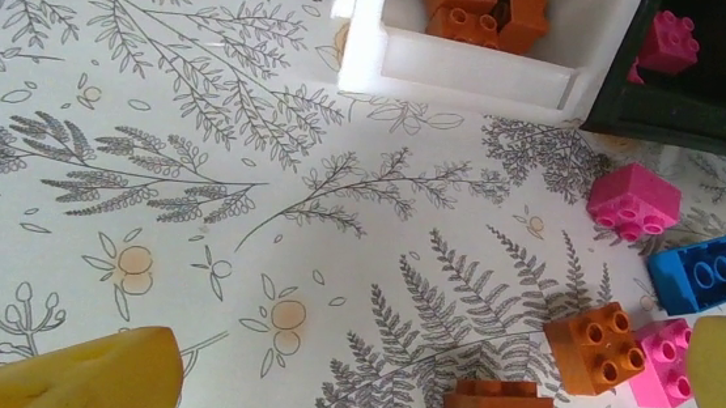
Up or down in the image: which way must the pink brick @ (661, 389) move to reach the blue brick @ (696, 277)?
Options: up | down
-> up
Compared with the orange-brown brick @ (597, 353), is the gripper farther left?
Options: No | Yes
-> Yes
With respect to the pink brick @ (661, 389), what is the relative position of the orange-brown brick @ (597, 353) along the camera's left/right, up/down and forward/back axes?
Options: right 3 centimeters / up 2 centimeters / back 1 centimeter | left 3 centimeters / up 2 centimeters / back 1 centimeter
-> left 3 centimeters / up 2 centimeters / back 1 centimeter
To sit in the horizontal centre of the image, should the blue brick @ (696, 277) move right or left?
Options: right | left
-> left
